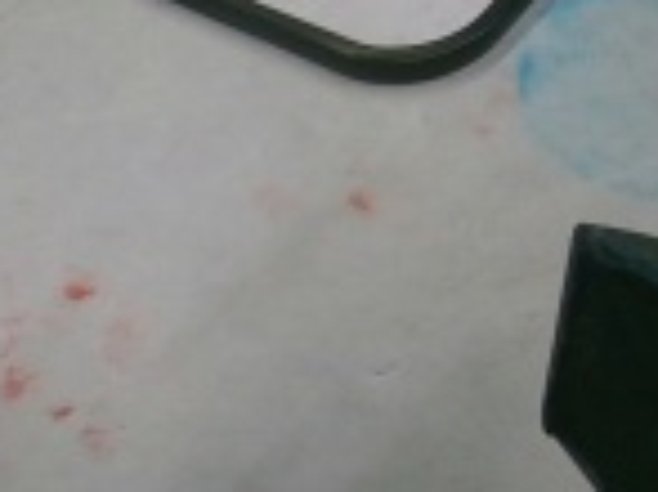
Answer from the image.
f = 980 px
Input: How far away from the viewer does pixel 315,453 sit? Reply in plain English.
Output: The z-distance from the camera to pixel 315,453 is 12.9 cm.
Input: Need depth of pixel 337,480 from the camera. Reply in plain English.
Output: The distance from the camera to pixel 337,480 is 12.7 cm.
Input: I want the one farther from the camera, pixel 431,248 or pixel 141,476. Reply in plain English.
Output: Seen from the camera, of pixel 431,248 and pixel 141,476 the further one is pixel 431,248.
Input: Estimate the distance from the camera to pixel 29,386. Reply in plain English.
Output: The camera's distance to pixel 29,386 comes out to 13.7 cm.
